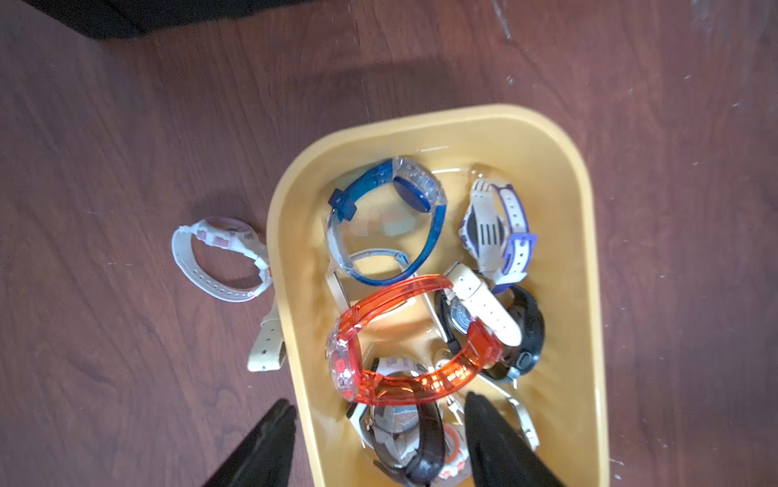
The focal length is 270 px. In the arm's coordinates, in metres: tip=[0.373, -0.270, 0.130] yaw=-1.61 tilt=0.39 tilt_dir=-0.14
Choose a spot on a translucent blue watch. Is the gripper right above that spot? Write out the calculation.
Translucent blue watch: pixel (417, 186)
Spot straight below the gripper: (377, 304)
Gap right in the picture ≈ 0.024 m
Gap up in the picture ≈ 0.079 m
Picture right, in the arm's axes = (cos(yaw), sin(yaw)) = (cos(-1.61), sin(-1.61)) = (-0.039, -0.999)
Picture up, in the arm's axes = (-sin(yaw), cos(yaw)) = (0.999, -0.039)
Move = gap right × picture right + gap up × picture up = 0.024 × (-0.039, -0.999) + 0.079 × (0.999, -0.039) = (0.078, -0.027) m
Target = tip + move = (0.373, -0.270) + (0.078, -0.027) = (0.451, -0.297) m
Length of the move = √(0.078² + (-0.027)²) = 0.083 m
Lined up (within 0.02 m)? 0.083 ≥ 0.02, so no
